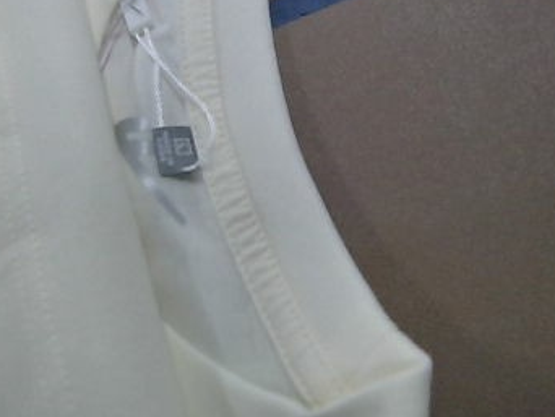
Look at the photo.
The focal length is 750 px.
Question: Could you tell me the width of the small label seen at <174, 140> in centimetres?
Answer: 1.2 cm.

